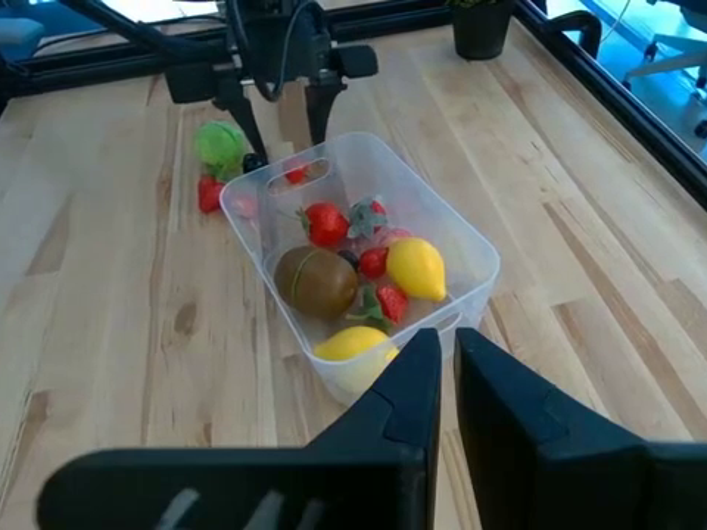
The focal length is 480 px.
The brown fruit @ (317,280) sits 359 mm from the camera.
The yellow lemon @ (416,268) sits 327 mm from the camera.
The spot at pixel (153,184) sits 534 mm from the camera.
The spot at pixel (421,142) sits 529 mm from the camera.
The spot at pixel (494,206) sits 451 mm from the camera.
